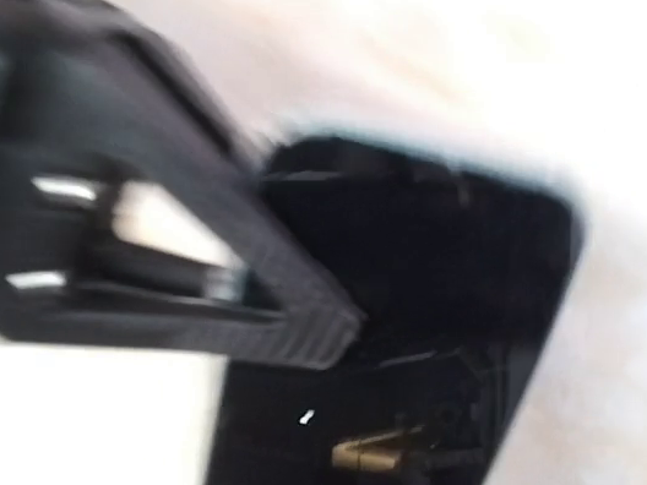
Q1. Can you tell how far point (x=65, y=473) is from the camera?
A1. 0.236m.

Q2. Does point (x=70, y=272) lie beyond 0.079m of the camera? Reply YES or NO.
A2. YES.

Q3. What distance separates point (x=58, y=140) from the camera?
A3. 0.109m.

